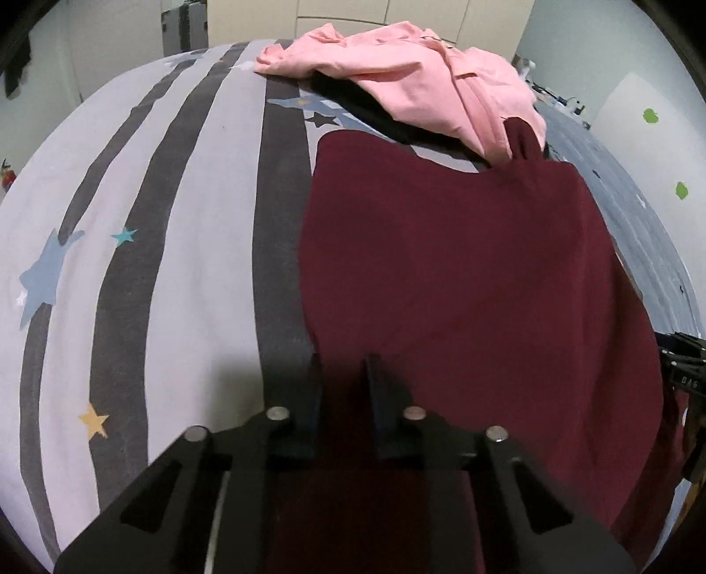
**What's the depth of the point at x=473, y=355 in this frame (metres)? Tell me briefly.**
Looks like 0.140 meters.

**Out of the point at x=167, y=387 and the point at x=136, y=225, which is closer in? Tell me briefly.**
Should be the point at x=167, y=387.

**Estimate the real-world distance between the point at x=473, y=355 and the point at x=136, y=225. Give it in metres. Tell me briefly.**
Around 0.230 meters.

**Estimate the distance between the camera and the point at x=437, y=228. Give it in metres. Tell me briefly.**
It's 0.179 meters away.

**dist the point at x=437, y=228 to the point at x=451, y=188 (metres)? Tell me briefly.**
0.054 meters

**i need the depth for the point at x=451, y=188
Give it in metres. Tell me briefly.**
About 0.204 meters.

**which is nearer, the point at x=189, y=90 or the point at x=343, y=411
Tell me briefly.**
The point at x=343, y=411 is closest.

